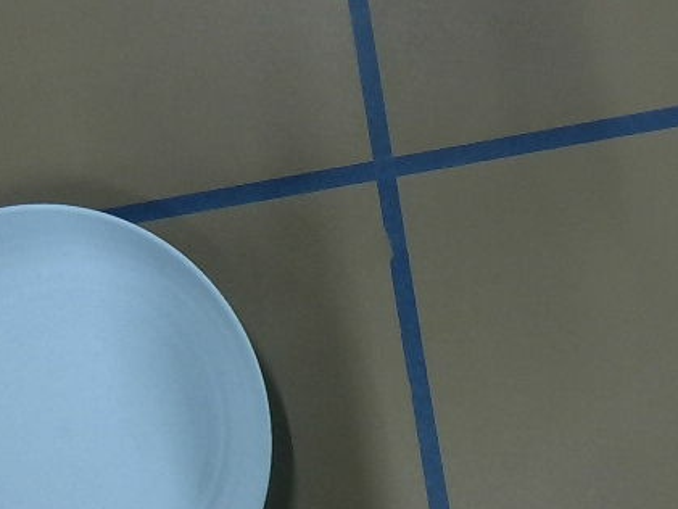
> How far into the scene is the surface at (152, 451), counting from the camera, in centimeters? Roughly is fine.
Somewhere near 39 cm.
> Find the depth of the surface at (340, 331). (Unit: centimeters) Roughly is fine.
The depth is 38 cm.
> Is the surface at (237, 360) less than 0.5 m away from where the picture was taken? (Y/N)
Y.
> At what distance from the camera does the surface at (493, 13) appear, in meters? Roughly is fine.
Around 0.37 m.
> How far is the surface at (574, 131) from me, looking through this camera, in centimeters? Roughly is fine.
37 cm, roughly.
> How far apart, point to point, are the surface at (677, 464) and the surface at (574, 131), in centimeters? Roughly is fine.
17 cm
